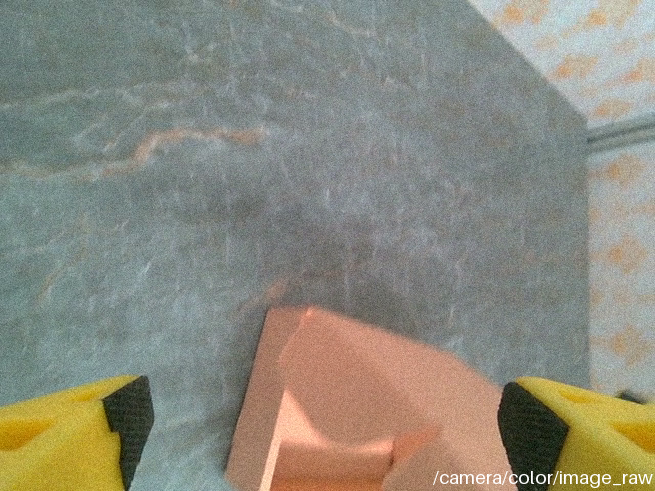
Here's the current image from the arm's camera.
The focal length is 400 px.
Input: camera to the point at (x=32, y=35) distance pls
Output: Somewhere near 7.4 inches.
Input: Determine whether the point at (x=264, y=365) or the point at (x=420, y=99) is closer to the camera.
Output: The point at (x=264, y=365).
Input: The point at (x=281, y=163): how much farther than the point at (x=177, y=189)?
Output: By about 1.8 inches.
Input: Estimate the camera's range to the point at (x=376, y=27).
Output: I'd say 13.5 inches.
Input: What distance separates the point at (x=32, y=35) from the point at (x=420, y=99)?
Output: Close to 11.7 inches.
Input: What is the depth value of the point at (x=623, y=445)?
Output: That's 2.4 inches.
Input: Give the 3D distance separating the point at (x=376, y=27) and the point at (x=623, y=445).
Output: Best guess: 14.0 inches.
